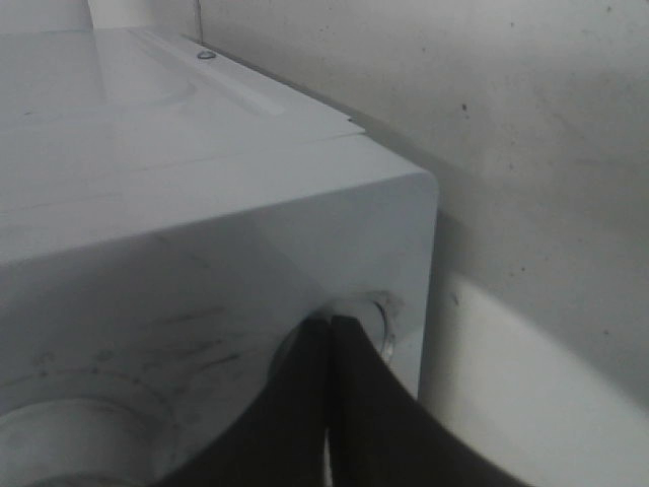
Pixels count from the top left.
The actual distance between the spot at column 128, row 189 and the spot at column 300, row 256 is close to 37 mm.
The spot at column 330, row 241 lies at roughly 108 mm from the camera.
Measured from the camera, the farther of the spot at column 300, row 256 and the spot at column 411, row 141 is the spot at column 411, row 141.
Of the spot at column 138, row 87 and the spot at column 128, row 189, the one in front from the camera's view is the spot at column 128, row 189.
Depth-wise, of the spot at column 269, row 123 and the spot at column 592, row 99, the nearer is the spot at column 592, row 99.
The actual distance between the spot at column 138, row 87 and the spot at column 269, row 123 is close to 62 mm.
